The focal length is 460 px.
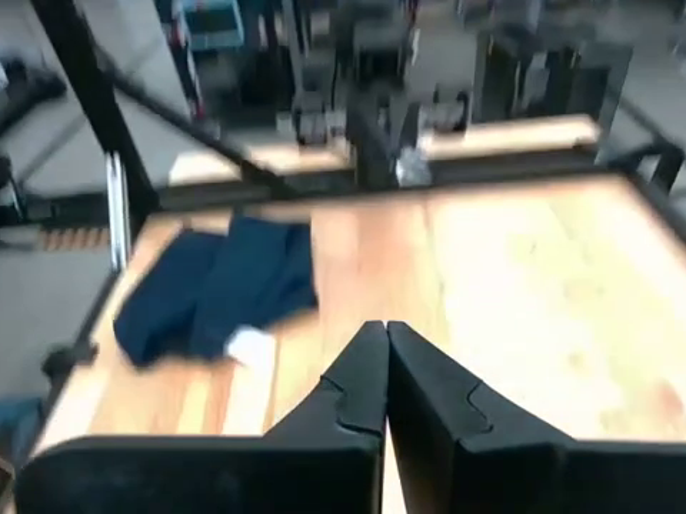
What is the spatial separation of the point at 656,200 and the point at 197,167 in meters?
0.697

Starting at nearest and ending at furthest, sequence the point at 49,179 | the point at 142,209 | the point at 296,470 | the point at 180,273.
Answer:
1. the point at 296,470
2. the point at 180,273
3. the point at 142,209
4. the point at 49,179

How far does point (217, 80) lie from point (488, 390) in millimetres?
2765

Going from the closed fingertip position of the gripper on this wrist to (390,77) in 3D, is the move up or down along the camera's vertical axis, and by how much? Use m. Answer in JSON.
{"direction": "up", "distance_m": 0.198}

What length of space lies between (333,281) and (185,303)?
0.571 ft

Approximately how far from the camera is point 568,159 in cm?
68.7

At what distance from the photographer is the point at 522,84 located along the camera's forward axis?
209.3cm

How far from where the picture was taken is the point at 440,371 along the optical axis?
0.255 ft

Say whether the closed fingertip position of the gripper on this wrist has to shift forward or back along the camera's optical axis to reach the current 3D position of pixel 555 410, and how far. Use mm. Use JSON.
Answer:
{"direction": "forward", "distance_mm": 305}

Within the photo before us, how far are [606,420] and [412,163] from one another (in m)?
0.428

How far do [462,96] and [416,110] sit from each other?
2.07 inches

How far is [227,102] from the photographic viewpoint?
2660 mm

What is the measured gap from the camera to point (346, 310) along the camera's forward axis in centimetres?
53.1

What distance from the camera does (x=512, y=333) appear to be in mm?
482

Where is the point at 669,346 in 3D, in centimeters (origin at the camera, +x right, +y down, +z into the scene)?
(32.3, 8.8, 45.0)

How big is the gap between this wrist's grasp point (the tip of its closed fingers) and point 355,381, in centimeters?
3.7

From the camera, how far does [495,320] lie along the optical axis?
0.498m

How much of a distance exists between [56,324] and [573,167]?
5.657ft

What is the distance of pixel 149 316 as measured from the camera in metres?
0.509

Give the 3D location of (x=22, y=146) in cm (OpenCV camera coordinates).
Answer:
(-197.2, -68.0, 283.2)

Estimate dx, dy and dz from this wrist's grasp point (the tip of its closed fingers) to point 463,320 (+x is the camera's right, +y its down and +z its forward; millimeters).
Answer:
(120, 50, 393)

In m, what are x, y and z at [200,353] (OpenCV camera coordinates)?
(-0.151, 0.103, 0.491)

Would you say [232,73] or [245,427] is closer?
[245,427]

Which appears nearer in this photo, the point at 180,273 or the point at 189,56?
the point at 180,273

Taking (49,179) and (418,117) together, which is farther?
(49,179)

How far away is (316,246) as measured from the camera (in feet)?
2.042

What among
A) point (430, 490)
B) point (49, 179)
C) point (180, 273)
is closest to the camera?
point (430, 490)
